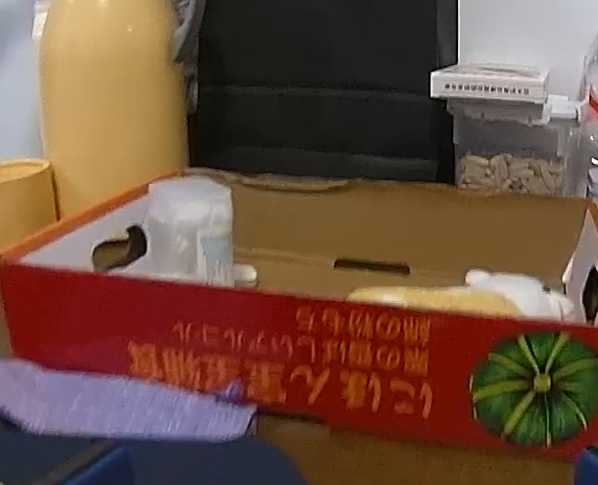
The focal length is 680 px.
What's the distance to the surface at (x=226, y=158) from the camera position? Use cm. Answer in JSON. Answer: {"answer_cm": 70.4}
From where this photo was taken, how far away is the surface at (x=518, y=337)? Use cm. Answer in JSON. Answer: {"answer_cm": 26.8}
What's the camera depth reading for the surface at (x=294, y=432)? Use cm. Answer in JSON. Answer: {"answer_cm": 31.3}
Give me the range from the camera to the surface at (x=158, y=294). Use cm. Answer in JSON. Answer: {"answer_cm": 31.7}
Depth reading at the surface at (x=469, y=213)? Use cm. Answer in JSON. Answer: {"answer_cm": 48.6}
